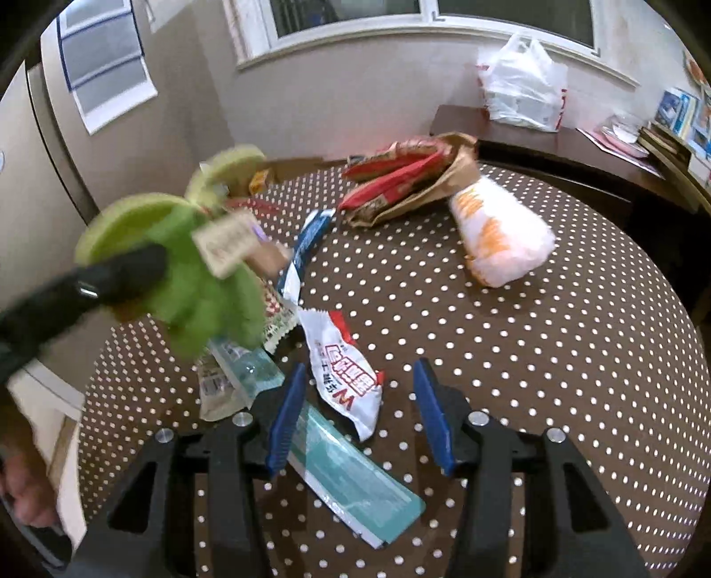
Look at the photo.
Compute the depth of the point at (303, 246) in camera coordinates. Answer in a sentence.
The camera sees the point at (303, 246) at a depth of 20.1 cm.
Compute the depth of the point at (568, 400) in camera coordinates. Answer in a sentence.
The camera sees the point at (568, 400) at a depth of 10.7 cm.
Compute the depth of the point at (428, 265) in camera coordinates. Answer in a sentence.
The camera sees the point at (428, 265) at a depth of 18.3 cm.
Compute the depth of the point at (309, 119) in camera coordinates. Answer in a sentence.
The camera sees the point at (309, 119) at a depth of 97.0 cm.
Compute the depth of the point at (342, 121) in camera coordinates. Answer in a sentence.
The camera sees the point at (342, 121) at a depth of 94.1 cm.
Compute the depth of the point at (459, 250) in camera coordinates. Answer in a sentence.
The camera sees the point at (459, 250) at a depth of 18.8 cm.
